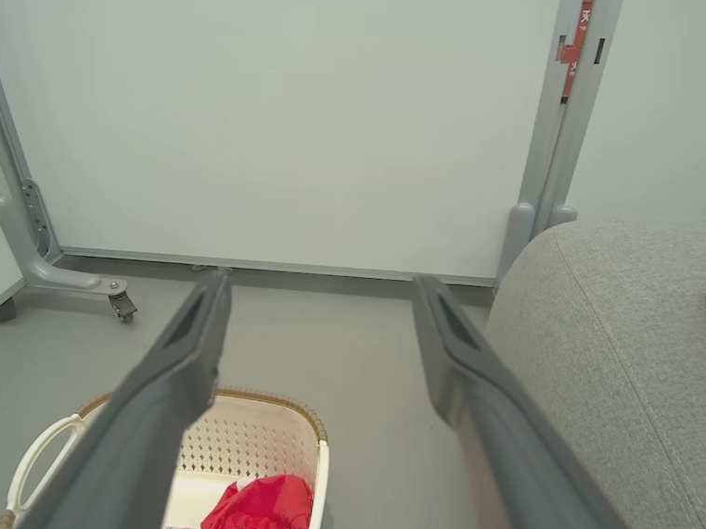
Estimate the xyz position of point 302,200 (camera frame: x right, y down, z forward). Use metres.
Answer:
(-0.095, -0.121, 0.848)

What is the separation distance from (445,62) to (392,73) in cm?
8.1

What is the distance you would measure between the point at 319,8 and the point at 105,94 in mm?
416

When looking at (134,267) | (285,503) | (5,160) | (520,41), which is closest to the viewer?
(285,503)

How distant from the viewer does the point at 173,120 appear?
0.785m

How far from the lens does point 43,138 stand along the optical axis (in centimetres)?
82.1

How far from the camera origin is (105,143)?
81.6cm

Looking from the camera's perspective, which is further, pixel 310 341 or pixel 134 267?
pixel 134 267

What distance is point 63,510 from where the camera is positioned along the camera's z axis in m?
0.054

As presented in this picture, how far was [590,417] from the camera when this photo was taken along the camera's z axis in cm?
34.6

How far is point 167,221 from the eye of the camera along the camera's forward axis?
0.896 m

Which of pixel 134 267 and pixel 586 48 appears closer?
pixel 586 48

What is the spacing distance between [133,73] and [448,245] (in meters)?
0.648

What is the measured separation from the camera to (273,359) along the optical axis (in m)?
0.798

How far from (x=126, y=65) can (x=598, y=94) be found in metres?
0.771

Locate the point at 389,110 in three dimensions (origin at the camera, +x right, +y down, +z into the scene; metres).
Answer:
(0.059, -0.255, 0.752)

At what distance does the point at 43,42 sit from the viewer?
0.722 metres

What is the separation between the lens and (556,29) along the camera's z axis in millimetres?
678

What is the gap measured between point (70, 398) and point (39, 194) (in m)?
0.460

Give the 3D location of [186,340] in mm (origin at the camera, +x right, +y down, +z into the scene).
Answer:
(-32, 15, 86)

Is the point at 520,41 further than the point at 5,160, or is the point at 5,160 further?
the point at 5,160

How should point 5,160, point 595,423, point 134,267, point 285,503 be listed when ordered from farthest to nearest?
point 134,267, point 5,160, point 285,503, point 595,423

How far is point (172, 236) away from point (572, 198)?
760 mm
